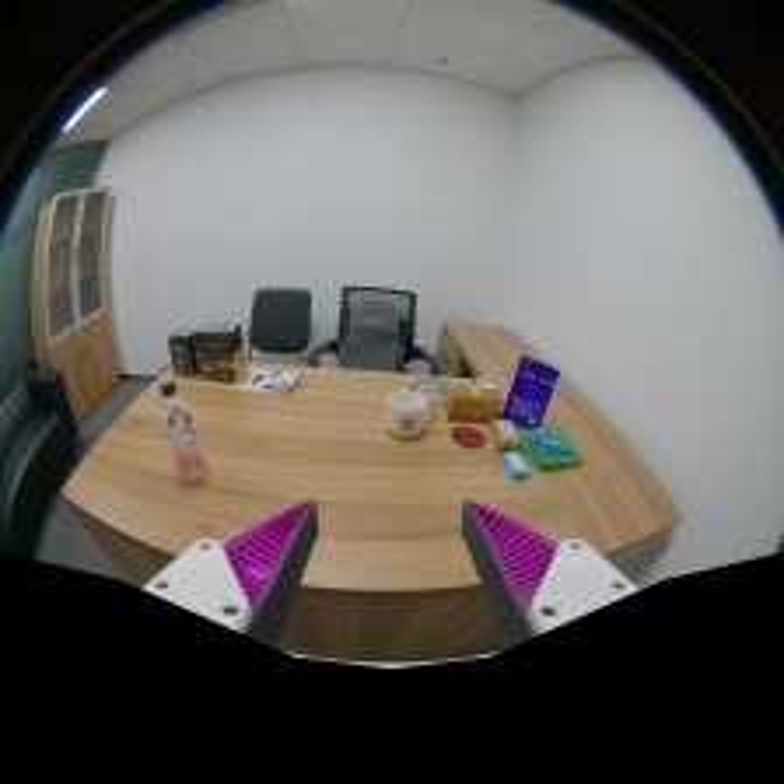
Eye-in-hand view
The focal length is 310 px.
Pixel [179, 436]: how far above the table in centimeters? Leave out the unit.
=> 12.1
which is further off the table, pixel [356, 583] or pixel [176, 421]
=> pixel [176, 421]
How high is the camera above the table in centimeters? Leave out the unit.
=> 44.2
